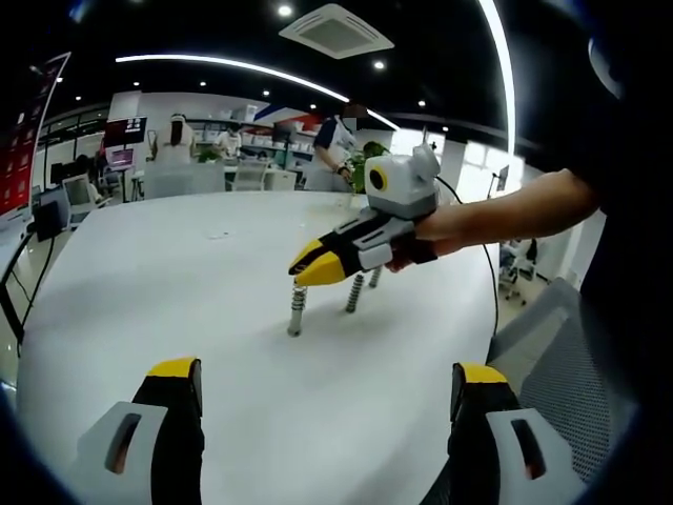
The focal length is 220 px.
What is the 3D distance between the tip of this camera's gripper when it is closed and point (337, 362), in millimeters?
126

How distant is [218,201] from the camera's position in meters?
0.817

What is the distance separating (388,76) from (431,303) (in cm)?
448.4

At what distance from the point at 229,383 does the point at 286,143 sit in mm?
4213

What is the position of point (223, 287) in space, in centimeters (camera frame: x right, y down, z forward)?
(-17.0, 4.2, 31.0)

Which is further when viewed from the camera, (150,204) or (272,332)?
(150,204)

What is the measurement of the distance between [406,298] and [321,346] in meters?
0.202

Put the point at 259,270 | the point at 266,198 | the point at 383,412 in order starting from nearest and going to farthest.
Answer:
the point at 383,412 < the point at 259,270 < the point at 266,198

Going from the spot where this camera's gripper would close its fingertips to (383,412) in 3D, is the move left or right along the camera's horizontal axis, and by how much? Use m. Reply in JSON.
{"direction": "right", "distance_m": 0.043}

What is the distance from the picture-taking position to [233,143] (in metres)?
3.144

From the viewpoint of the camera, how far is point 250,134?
422.6cm

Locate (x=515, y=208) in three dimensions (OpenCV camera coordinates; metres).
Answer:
(0.227, -0.064, 0.205)

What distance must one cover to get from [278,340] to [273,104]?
223.89 inches

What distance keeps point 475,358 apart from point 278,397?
27.0 centimetres

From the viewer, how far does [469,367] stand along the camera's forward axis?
0.287 feet

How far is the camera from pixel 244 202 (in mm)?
846

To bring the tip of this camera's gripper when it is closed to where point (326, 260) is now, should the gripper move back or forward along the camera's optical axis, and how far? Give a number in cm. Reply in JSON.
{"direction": "forward", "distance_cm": 9.9}

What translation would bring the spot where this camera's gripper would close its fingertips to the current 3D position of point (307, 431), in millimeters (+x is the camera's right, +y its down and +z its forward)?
(-26, 86, 30)

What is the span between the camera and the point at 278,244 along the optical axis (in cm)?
50.3

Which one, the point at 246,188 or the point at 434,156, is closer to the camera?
the point at 434,156

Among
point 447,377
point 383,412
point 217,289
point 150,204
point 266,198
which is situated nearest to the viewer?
point 383,412

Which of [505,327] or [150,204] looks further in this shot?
[150,204]

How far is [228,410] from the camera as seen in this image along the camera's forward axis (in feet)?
0.476

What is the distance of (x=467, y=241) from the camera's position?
0.240 meters

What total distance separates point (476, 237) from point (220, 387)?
32.7cm

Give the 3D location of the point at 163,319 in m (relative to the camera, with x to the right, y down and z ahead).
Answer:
(-0.218, 0.076, 0.215)

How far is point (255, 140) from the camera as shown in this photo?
4327mm
